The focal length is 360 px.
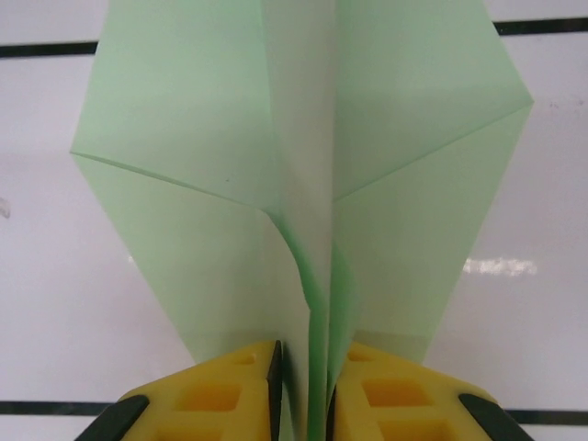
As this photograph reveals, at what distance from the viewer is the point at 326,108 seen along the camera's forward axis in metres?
0.096

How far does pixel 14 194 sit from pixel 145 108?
45mm

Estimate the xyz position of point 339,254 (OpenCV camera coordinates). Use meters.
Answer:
(0.012, 0.008, 0.096)

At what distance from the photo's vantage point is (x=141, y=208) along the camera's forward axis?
9.9 cm

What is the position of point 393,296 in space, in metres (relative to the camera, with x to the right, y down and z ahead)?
(0.026, 0.019, 0.095)

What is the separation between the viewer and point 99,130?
10.0 cm

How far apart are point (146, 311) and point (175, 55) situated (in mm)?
70

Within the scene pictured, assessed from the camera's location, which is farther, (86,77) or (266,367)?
(86,77)

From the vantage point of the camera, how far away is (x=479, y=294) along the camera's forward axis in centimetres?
9.3

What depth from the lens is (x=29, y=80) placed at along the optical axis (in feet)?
0.332

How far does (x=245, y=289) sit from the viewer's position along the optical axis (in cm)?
9.7

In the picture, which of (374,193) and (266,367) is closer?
(266,367)

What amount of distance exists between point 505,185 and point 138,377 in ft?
0.363

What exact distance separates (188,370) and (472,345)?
2.78 inches

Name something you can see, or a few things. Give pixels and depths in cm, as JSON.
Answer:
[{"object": "white grid table", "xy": [55, 277], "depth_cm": 10.0}, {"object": "paper plane", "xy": [212, 211], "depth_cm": 9.7}]

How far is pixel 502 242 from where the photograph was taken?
9.3cm

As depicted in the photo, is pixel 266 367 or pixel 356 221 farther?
pixel 356 221

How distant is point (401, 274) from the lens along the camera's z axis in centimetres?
9.5
